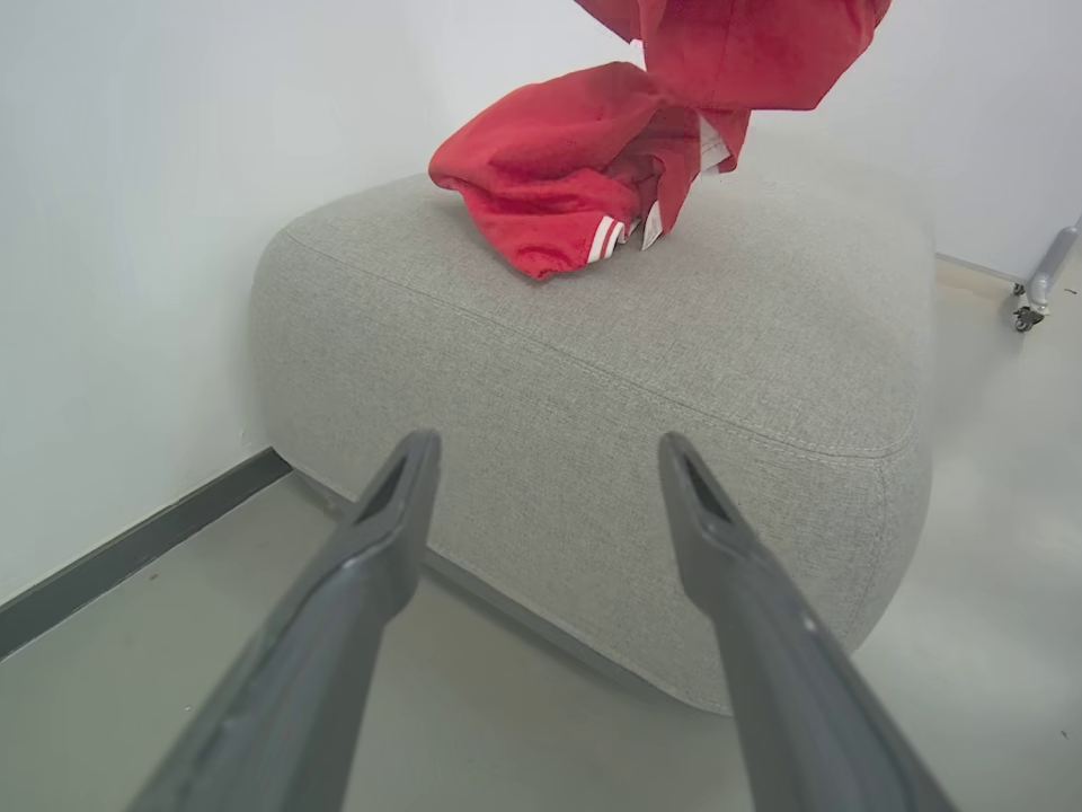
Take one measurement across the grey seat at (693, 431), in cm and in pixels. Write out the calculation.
Physical span ≈ 52.3 cm
Endpoints: (297, 470), (931, 409)
Span in pixels = √((931 − 297)² + (470 − 409)²) = 637 px
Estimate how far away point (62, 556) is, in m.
0.486
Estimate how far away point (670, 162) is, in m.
0.396
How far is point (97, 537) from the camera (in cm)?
51.0
